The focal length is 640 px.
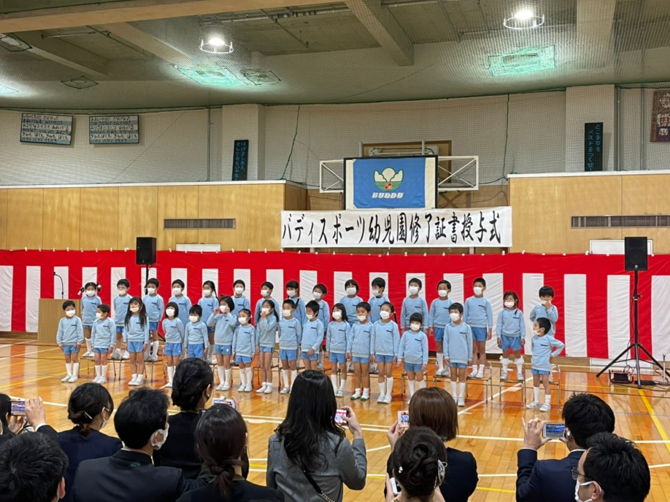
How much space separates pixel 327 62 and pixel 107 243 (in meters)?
6.70

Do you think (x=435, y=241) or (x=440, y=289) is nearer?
(x=440, y=289)

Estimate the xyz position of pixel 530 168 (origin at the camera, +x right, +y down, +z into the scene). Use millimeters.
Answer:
(4208, -1769, 13817)

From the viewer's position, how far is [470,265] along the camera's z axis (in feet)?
38.7

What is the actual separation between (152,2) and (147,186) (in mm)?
7437

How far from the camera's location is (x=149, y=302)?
10.5 m

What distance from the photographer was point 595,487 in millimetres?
2213

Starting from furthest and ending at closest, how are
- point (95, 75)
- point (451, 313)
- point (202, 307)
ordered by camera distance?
point (95, 75)
point (202, 307)
point (451, 313)

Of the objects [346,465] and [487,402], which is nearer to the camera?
[346,465]

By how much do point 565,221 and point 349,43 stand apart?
5189mm

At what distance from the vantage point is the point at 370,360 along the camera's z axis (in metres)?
9.56

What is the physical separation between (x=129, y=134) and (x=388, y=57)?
7.24 metres

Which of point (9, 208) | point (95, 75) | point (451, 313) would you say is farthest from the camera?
point (9, 208)

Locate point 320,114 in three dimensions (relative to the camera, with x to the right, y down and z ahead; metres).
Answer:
(-0.34, -3.18, 14.94)

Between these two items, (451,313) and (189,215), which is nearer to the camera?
(451,313)

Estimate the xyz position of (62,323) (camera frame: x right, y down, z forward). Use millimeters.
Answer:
(-4196, 1111, 9801)

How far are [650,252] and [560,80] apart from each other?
377cm

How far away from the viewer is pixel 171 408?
775 centimetres

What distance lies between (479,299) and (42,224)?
10.5m

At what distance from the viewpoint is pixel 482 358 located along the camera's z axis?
33.7 ft

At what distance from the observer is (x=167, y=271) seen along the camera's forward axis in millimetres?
13466

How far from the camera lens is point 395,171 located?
12.5 m

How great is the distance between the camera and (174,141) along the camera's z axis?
15.6m
